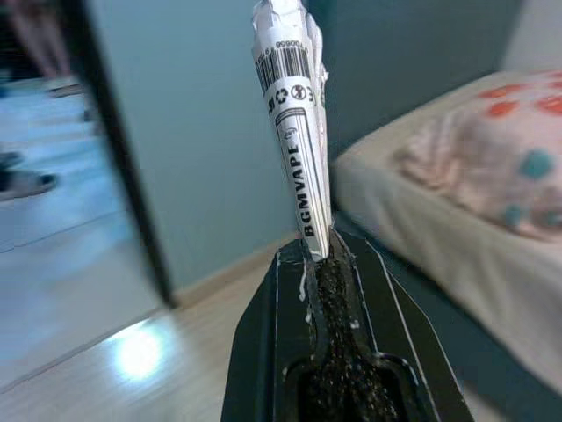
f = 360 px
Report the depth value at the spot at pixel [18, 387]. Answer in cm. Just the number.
85.8
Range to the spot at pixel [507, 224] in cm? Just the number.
59.6
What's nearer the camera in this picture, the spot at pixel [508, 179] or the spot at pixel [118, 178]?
spot at pixel [508, 179]
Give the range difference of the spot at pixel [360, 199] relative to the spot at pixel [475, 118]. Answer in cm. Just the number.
16.8
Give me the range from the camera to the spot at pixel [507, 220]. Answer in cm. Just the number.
59.5
